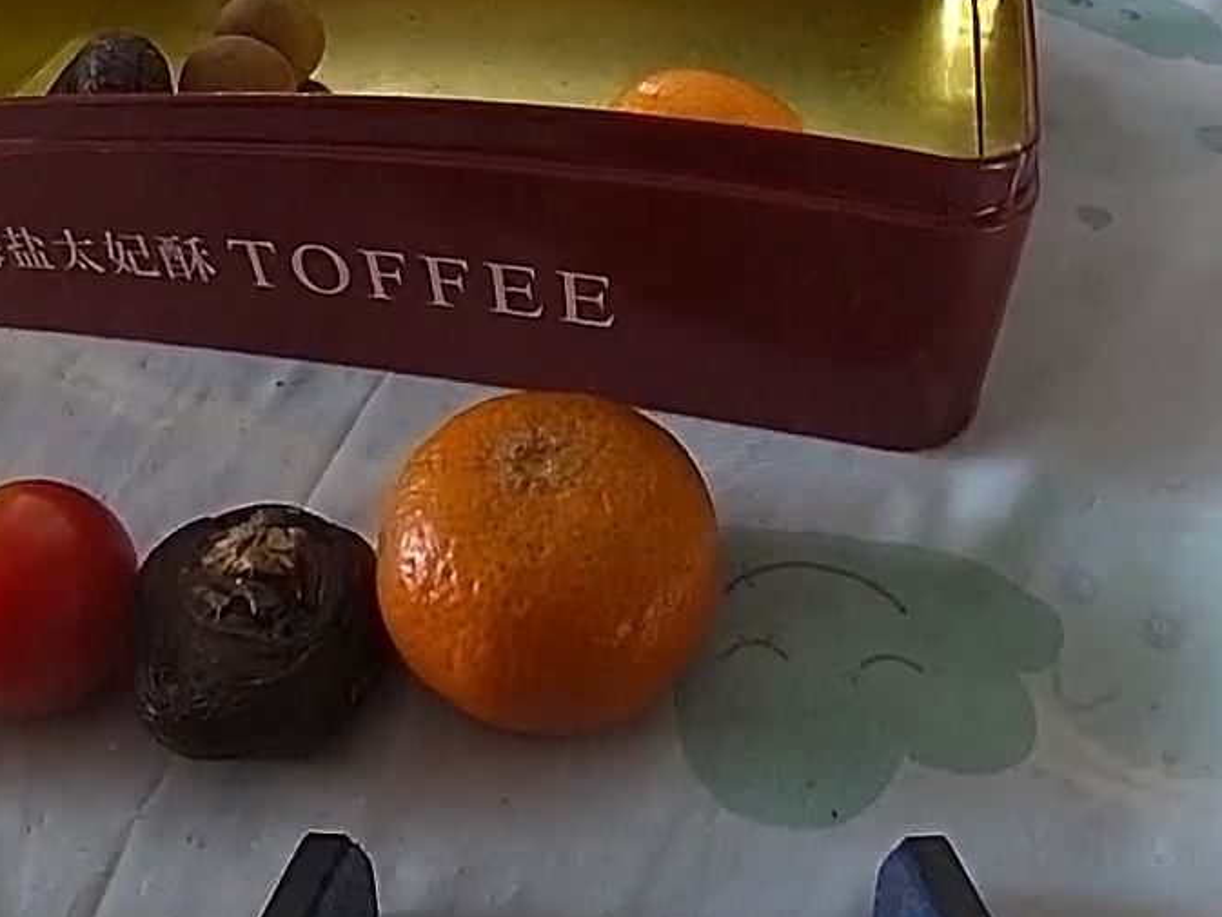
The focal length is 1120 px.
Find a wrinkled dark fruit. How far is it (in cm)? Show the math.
Position in the image: (260, 631)
Opposite edges: (262, 505), (262, 758)
Span in the image = 758 - 505 = 253 px
Real span ≈ 3.1 cm
Depth = focal length × real span / span in the image = 1120 × 3.1 / 253 = 13.7 cm
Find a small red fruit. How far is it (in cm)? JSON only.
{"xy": [28, 581], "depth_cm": 12.4}
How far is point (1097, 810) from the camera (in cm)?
12.9
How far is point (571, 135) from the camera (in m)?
0.133
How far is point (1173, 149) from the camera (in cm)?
21.3
